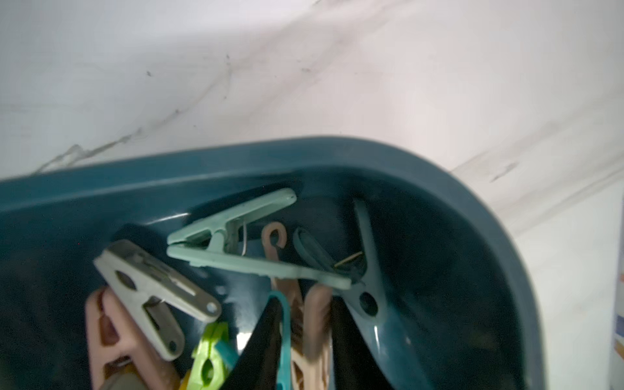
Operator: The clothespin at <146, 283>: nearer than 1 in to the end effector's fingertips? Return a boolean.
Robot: False
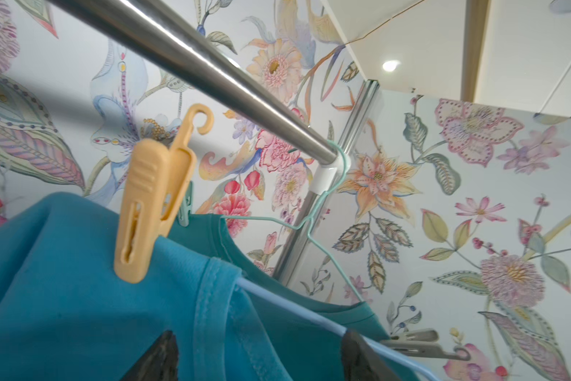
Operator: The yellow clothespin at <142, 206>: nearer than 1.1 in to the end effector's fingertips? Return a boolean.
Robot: False
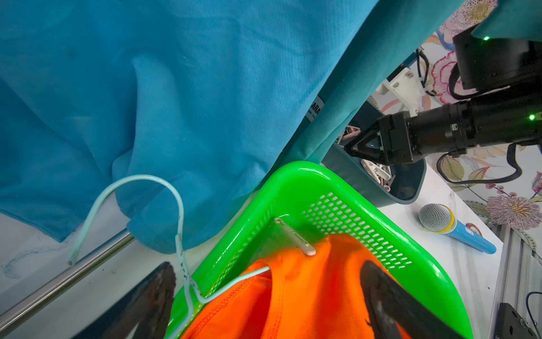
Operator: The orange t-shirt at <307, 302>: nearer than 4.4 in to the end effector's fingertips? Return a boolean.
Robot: False
